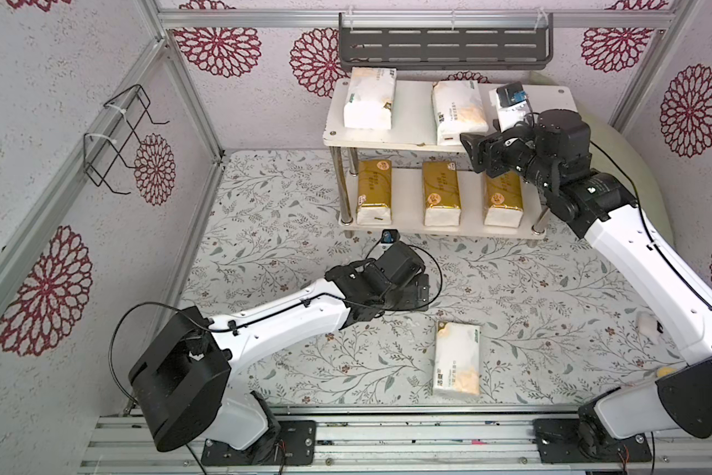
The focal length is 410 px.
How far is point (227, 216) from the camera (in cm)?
109.7
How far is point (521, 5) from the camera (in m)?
0.96
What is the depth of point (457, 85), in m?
0.79
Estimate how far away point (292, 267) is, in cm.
99.3
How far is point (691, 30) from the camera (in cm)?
93.7
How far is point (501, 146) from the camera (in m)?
0.65
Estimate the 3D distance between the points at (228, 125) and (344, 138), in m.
0.59
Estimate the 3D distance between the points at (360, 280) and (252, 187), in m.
0.66
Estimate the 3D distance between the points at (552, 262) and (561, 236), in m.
0.09
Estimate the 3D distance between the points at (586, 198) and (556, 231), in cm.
57.6
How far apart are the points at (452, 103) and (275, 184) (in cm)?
62.1
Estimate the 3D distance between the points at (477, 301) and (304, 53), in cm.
73.8
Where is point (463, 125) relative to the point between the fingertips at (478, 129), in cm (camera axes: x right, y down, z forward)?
-2.9, -0.5, -2.0
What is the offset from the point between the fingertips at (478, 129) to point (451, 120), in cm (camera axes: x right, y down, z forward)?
-5.1, -1.3, -1.7
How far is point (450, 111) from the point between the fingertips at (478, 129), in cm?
6.0
